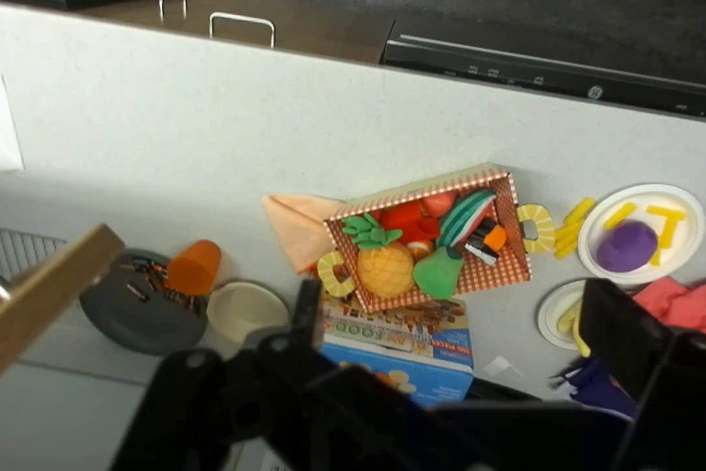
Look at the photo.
[request] Estimate depth: the watermelon slice. In metres, please. Answer in a sentence.
[reply] It's 0.709 metres away.
[request] The green pear — how wide is it in reality, in metres? Tell me briefly.
[reply] About 0.067 metres, judging by the image.
[request] Between the orange pineapple and the dark pan, which is nearer the lens? Answer in a sentence.
[reply] It looks like the orange pineapple is nearer.
